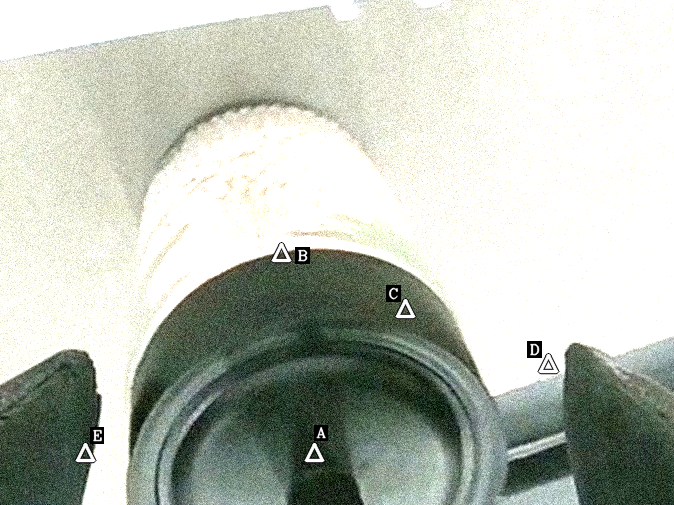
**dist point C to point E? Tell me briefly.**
A straight line from point C to point E would be 5.8 centimeters long.

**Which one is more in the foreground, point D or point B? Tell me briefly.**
The nearer to the camera, of point D and point B, is point B.

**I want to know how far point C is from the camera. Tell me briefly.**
The camera is separated from point C by 13.6 centimeters.

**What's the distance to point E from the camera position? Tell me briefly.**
Point E appears at a camera distance of 14.2 centimeters.

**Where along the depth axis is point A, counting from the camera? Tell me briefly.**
Point A is at a depth of 13.4 centimeters.

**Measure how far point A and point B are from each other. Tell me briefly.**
Point B lies at a distance from point A of about 3.3 centimeters.

